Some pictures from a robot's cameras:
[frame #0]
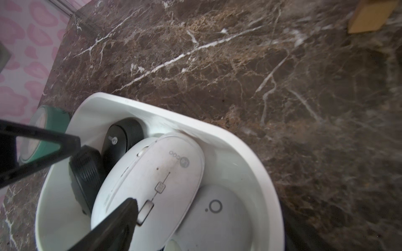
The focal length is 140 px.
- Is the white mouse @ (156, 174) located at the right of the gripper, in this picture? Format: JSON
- {"value": false}
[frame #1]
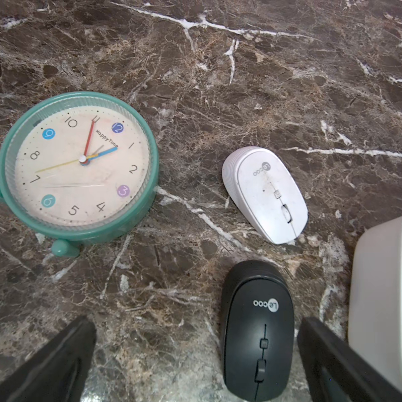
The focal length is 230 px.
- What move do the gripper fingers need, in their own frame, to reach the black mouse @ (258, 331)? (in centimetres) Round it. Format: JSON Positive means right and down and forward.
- {"right_cm": 5, "down_cm": 7, "forward_cm": 5}
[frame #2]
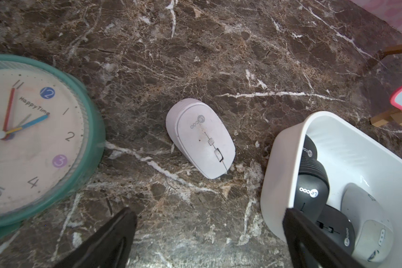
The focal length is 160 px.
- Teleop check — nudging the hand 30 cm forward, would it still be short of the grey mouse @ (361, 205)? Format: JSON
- {"value": false}
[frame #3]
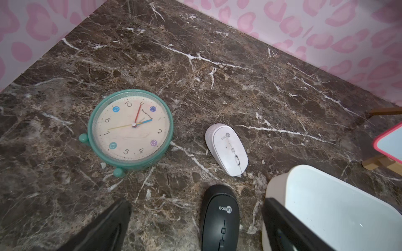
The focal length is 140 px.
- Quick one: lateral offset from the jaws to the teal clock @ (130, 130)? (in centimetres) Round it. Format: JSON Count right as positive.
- {"right_cm": -10}
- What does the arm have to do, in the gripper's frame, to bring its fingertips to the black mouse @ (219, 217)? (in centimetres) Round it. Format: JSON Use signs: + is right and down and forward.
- {"right_cm": 3, "down_cm": 12, "forward_cm": 6}
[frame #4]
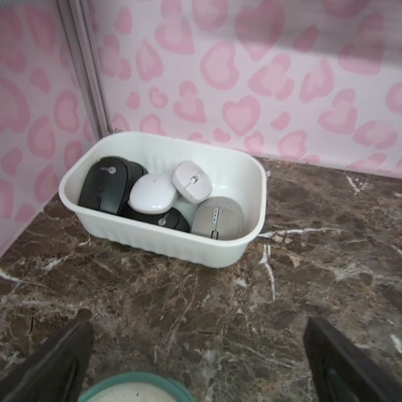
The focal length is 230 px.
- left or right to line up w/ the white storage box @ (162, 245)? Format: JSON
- {"value": "left"}
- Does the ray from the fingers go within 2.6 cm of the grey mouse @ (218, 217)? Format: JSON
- {"value": false}
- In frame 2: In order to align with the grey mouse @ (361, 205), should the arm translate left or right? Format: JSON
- {"value": "right"}
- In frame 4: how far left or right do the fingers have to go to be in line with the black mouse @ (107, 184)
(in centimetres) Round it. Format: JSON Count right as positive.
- {"right_cm": -12}
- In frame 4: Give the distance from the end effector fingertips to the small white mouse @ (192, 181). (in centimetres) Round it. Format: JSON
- {"value_cm": 21}
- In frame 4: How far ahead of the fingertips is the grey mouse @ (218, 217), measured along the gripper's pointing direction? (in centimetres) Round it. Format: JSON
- {"value_cm": 18}
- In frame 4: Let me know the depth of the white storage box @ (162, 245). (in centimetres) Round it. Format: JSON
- {"value_cm": 26}
